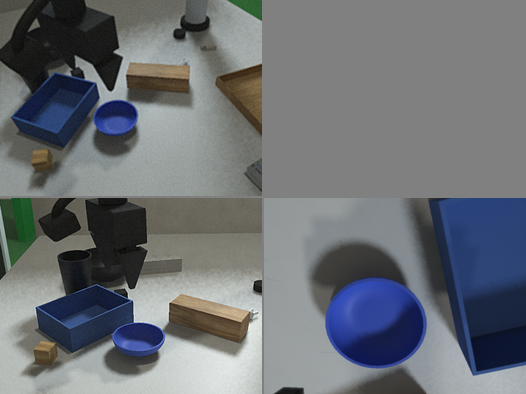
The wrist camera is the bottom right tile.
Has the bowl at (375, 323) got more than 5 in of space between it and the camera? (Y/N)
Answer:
Y
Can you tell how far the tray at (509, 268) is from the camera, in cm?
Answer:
22.8 cm
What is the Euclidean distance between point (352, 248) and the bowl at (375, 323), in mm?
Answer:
77 mm
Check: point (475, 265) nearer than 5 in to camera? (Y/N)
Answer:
N
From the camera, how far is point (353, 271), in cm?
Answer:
23.0 cm
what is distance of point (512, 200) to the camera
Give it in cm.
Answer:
20.5 cm
